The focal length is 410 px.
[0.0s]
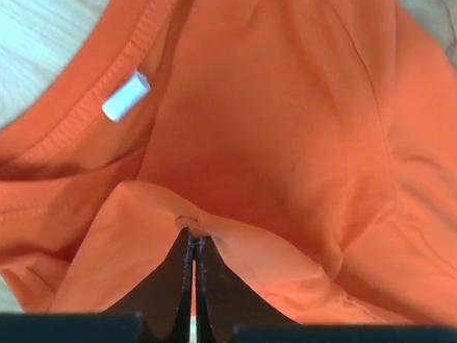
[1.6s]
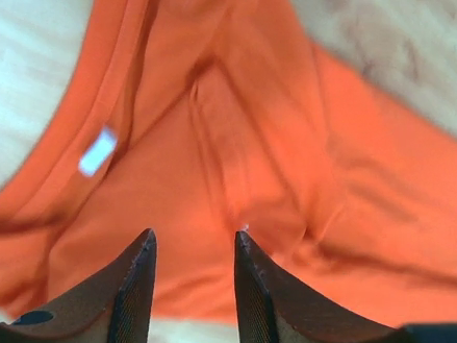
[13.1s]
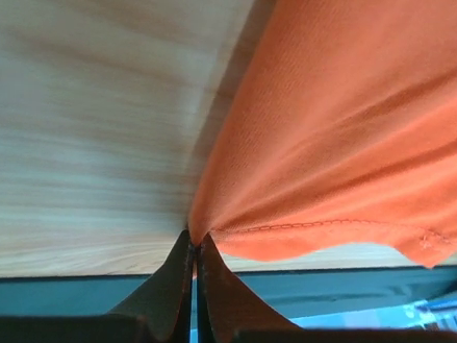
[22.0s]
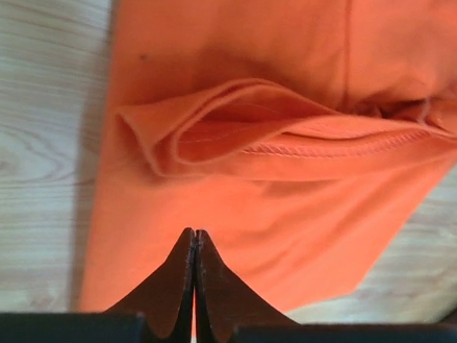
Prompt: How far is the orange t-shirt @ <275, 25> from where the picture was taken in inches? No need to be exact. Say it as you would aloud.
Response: six inches

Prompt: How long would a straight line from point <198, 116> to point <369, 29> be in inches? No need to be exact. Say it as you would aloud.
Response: three inches

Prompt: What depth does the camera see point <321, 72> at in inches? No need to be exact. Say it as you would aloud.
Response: six inches

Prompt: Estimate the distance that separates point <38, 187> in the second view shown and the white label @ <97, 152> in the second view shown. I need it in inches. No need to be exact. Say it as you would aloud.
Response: two inches

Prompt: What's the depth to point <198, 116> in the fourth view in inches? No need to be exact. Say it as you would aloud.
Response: six inches

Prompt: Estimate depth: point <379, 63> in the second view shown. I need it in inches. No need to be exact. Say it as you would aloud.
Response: eleven inches

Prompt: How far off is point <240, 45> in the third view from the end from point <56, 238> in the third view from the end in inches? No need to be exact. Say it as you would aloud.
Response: six inches

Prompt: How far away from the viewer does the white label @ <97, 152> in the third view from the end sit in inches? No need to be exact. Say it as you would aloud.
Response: nine inches

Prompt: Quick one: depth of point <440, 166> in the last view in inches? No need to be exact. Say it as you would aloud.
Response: ten inches

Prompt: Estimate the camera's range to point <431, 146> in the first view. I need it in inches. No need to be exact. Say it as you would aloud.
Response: ten inches

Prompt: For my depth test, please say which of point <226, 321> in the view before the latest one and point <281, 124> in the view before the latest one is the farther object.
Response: point <281, 124> in the view before the latest one

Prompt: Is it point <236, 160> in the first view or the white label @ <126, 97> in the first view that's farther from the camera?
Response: point <236, 160> in the first view

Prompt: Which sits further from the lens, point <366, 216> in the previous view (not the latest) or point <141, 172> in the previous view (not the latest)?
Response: point <366, 216> in the previous view (not the latest)

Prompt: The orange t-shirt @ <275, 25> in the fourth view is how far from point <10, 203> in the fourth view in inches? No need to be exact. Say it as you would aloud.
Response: five inches

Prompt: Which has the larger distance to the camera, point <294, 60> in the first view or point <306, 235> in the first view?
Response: point <306, 235> in the first view

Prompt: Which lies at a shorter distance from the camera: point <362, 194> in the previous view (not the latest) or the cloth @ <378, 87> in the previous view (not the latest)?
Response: the cloth @ <378, 87> in the previous view (not the latest)

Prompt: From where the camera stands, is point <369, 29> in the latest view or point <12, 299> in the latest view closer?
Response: point <369, 29> in the latest view

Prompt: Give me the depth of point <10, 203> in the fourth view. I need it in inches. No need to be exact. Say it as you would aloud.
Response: six inches

